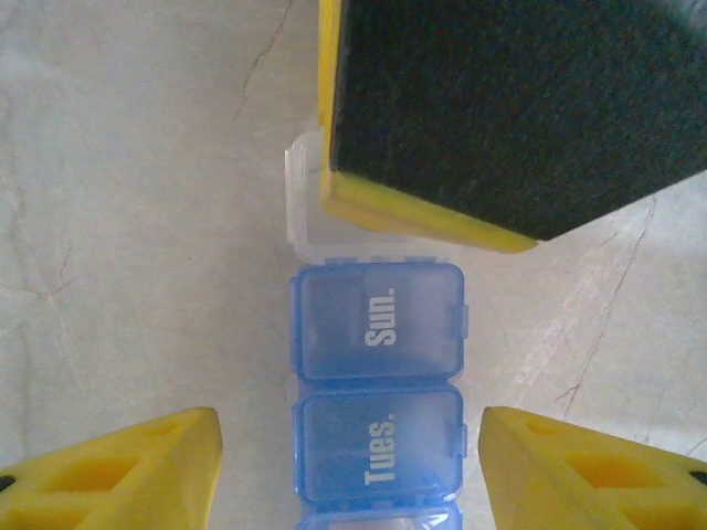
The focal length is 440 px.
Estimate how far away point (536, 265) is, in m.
0.124
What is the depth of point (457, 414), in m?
0.102
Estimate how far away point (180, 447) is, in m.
0.073
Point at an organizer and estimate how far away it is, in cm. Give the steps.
Location: (379, 314)
Edge pixels: (292, 333), (468, 328)
Size in the image = √((468 - 292)² + (333 - 328)²) = 176 px
Actual size ≈ 4.2 cm
Distance from the camera = focal length · actual size / size in the image = 440 · 4.2 / 176 = 10.5 cm
